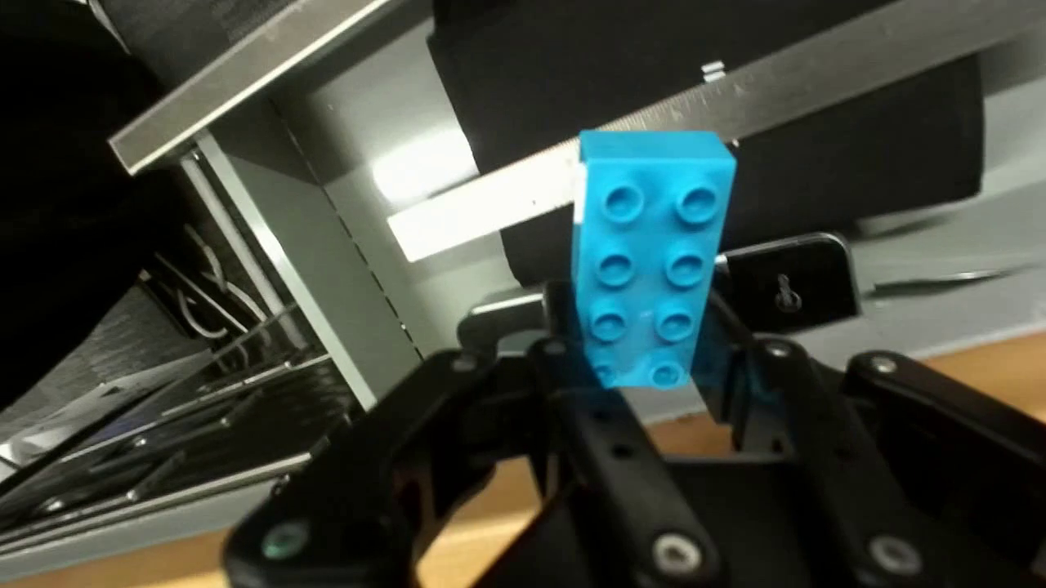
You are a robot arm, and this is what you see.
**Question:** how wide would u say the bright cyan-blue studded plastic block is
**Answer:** My estimate is 35mm.

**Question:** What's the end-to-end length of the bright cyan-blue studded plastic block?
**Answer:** close to 66mm

